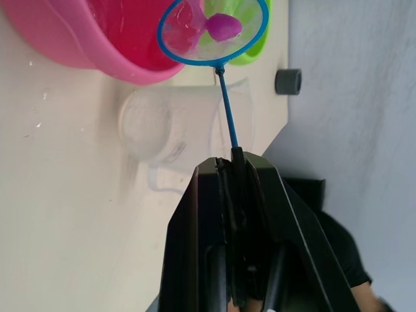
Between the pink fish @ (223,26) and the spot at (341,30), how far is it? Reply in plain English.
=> Approximately 65.4 cm.
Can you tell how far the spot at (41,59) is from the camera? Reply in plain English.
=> About 18.4 cm.
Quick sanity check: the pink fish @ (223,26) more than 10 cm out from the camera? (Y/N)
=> Y.
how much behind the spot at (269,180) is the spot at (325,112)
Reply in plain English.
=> Close to 72.7 cm.
